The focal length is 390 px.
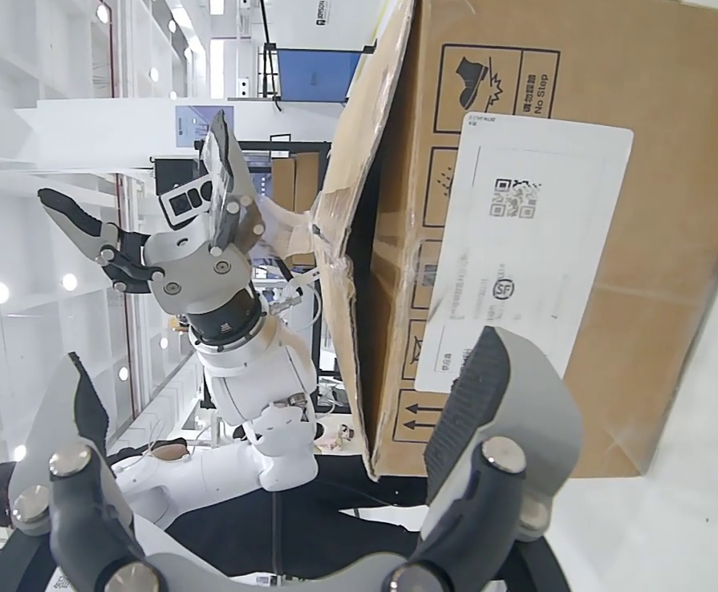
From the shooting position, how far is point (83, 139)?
11.978 ft

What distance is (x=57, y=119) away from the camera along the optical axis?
357.7cm

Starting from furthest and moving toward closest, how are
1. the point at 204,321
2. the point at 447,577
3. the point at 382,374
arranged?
the point at 204,321 → the point at 382,374 → the point at 447,577

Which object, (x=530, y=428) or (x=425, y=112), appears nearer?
(x=530, y=428)

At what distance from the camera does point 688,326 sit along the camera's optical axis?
0.706 ft

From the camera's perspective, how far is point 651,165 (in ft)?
0.61

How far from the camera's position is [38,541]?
2.40 inches

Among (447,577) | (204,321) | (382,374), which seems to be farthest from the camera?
(204,321)

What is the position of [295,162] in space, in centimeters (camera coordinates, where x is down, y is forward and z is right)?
(-34.8, 104.0, -17.0)

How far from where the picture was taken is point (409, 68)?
0.572 feet

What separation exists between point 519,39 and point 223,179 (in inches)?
6.69

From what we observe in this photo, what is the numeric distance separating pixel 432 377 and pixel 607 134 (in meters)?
0.13

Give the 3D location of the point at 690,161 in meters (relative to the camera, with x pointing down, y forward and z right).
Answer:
(-0.058, 0.187, 0.144)

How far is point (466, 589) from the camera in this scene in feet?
0.21

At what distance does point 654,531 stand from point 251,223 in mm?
306

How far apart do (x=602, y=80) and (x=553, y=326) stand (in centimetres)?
10.9

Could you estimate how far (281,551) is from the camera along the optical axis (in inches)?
34.85

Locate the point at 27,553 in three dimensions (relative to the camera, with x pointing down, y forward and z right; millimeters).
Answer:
(47, 59, -59)

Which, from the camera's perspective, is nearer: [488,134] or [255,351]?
[488,134]

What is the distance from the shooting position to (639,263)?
0.20 meters

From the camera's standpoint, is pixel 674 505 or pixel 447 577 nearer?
pixel 447 577

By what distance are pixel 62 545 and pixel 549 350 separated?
212 millimetres

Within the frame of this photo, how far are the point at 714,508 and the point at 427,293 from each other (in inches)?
7.10
